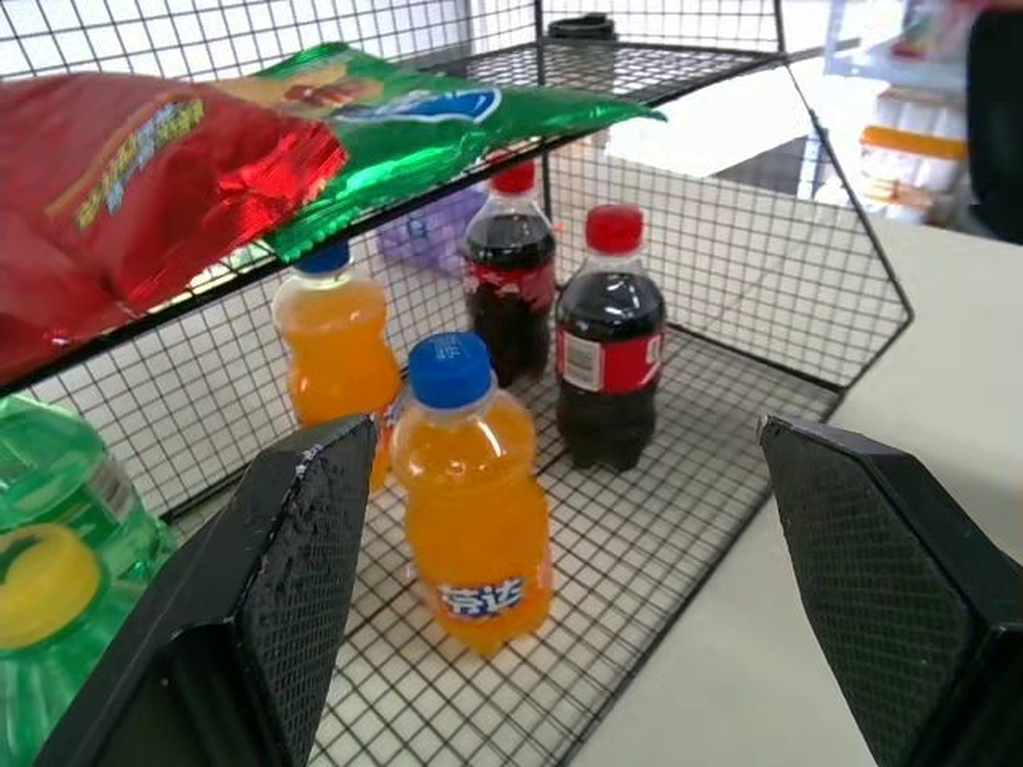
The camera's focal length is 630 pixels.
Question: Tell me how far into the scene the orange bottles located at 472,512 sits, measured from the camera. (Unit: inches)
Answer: 9.2

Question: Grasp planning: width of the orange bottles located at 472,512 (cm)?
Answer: 5.1

